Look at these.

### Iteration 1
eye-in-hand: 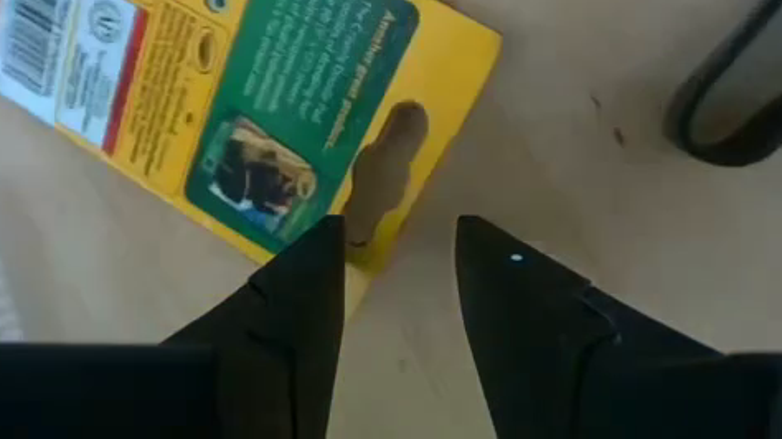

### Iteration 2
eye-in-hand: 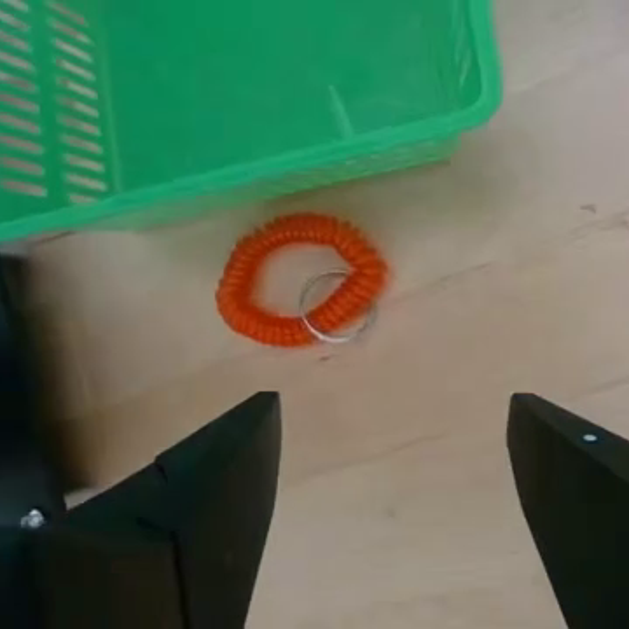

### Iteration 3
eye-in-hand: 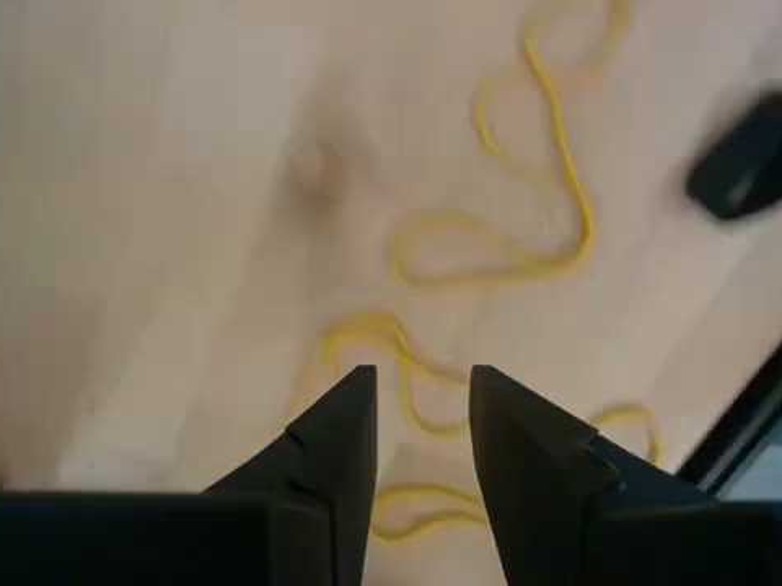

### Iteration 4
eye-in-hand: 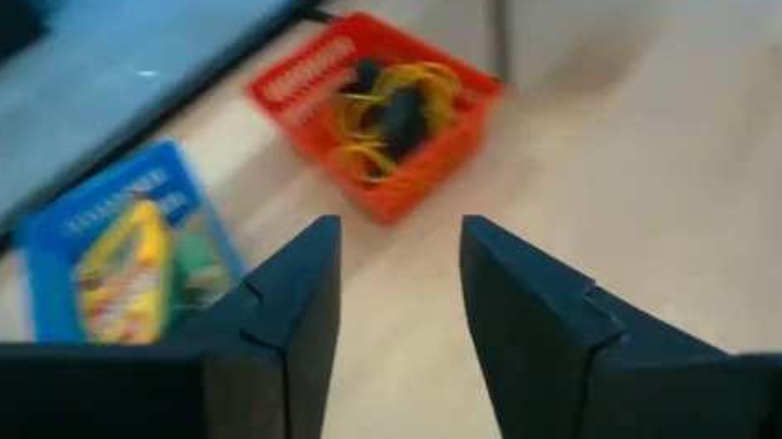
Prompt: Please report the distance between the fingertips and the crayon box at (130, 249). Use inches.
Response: The gap is 10.9 inches.

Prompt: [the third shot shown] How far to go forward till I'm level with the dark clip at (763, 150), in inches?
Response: Close to 3.8 inches.

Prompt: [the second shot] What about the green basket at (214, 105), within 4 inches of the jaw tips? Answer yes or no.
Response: no

